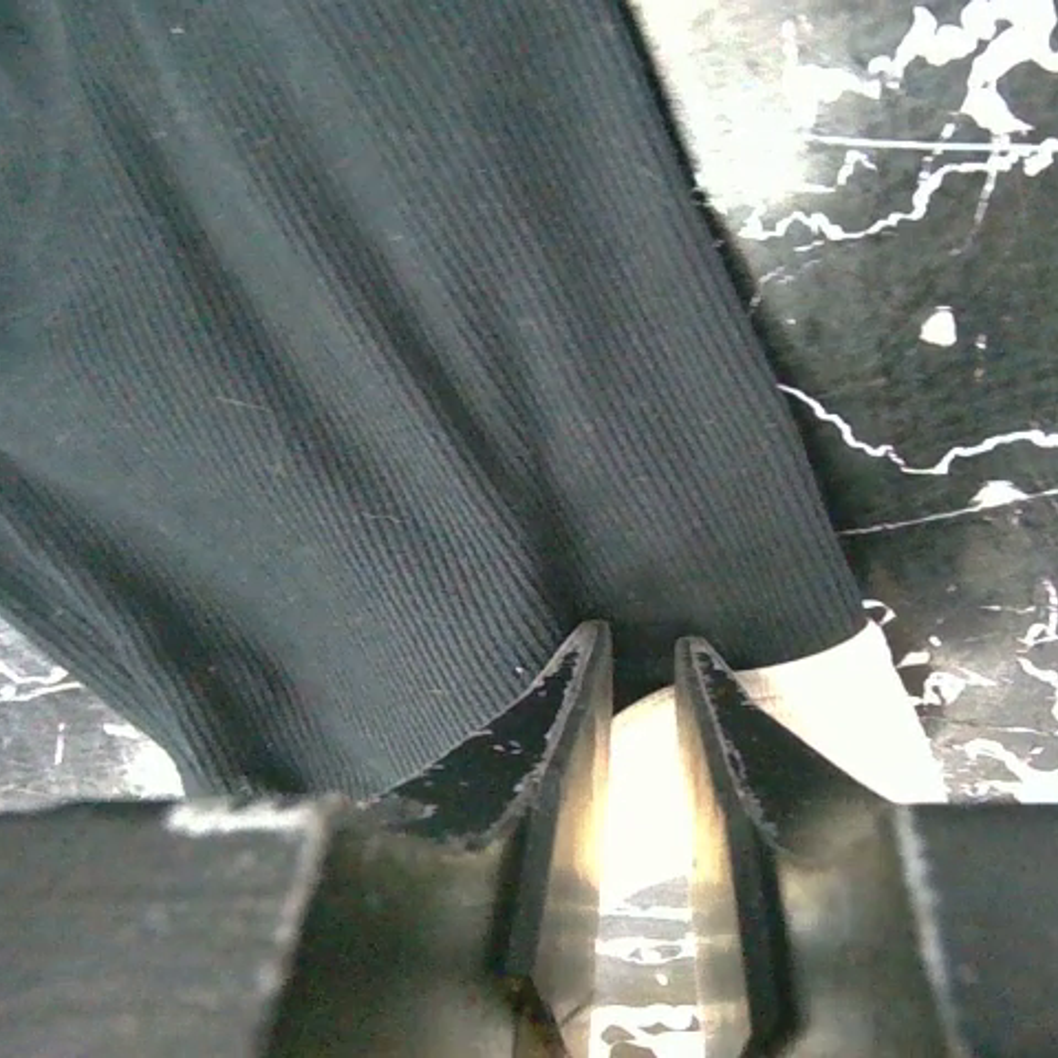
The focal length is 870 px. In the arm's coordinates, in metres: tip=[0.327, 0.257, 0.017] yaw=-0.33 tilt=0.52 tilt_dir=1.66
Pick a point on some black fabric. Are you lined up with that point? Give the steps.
Black fabric: at (353, 375)
Where the gripper would land: (633, 650)
Offset right in the picture ≈ -0.045 m
Offset up in the picture ≈ 0.046 m
Picture right, in the arm's axes = (cos(yaw), sin(yaw)) = (cos(-0.33), sin(-0.33)) = (0.946, -0.324)
Picture up, in the arm's axes = (-sin(yaw), cos(yaw)) = (0.324, 0.946)
Move = offset right × picture right + offset up × picture up = -0.045 × (0.946, -0.324) + 0.046 × (0.324, 0.946) = (-0.028, 0.058) m
New position = tip + move = (0.327, 0.257) + (-0.028, 0.058) = (0.299, 0.315) m
Length of the move = √((-0.028)² + 0.058²) = 0.064 m
Lined up (within 0.02 m)? 0.064 ≥ 0.02, so no
